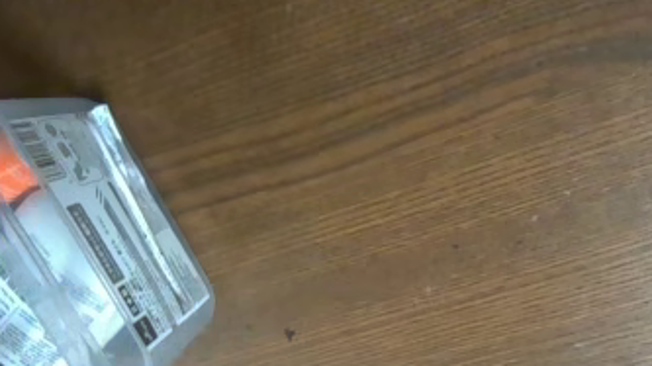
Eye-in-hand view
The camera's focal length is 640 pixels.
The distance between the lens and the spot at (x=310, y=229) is 0.283 m.
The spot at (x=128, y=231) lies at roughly 0.260 m from the camera.
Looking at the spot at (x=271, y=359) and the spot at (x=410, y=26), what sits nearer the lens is the spot at (x=410, y=26).
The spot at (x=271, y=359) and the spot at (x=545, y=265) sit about 0.135 m from each other.
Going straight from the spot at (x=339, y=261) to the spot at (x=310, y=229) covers 0.019 m.
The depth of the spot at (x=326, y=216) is 0.280 m.
